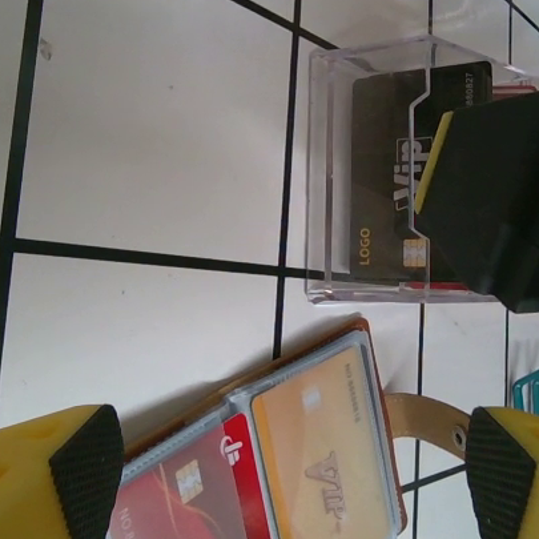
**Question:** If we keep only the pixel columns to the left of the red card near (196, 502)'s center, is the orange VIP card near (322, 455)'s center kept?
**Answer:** No

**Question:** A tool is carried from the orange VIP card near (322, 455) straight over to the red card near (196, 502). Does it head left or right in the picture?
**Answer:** Left

